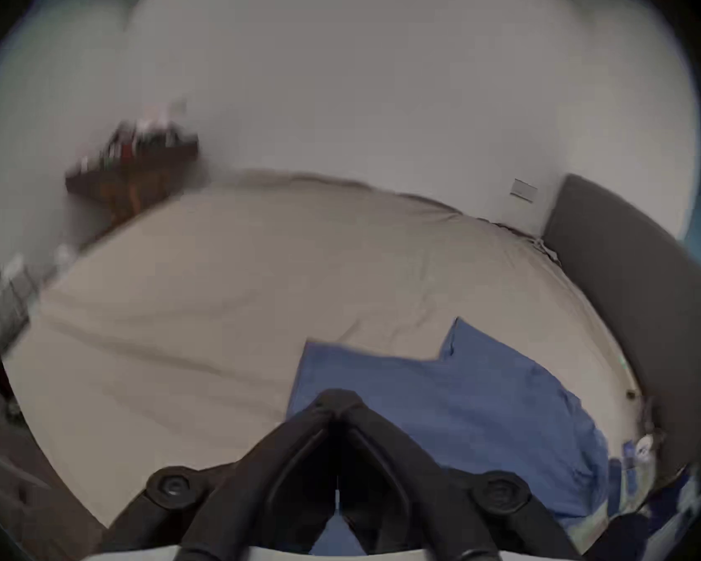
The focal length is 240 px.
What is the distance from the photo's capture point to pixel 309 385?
1.012 ft

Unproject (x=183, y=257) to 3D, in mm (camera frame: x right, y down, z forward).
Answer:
(-426, -64, 508)

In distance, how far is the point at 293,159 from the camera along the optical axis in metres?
1.230

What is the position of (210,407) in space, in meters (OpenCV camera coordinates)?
(-0.187, 0.170, 0.250)

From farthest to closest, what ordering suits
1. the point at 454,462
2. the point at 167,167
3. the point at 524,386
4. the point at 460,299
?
the point at 167,167, the point at 460,299, the point at 524,386, the point at 454,462

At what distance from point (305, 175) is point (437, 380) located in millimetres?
1260

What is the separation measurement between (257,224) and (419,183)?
0.940m

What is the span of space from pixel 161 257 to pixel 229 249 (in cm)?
19.7

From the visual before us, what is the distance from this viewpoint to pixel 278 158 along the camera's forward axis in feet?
4.050

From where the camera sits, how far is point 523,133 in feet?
3.042

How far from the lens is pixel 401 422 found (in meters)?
0.271

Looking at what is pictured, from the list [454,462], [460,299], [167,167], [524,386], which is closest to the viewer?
[454,462]

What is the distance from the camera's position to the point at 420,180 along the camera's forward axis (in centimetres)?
122.0

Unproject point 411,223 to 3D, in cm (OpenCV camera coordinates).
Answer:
(22.7, -21.3, 85.6)

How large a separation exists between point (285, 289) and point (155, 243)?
0.469m

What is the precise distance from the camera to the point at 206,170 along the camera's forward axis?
1292mm

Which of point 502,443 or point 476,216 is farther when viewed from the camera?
point 476,216

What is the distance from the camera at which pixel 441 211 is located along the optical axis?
106.3cm

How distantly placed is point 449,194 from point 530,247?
54.1 centimetres

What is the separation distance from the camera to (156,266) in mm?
462

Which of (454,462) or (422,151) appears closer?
(454,462)

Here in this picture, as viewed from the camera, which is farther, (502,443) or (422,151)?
(422,151)

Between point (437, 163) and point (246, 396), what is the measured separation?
133.3 cm
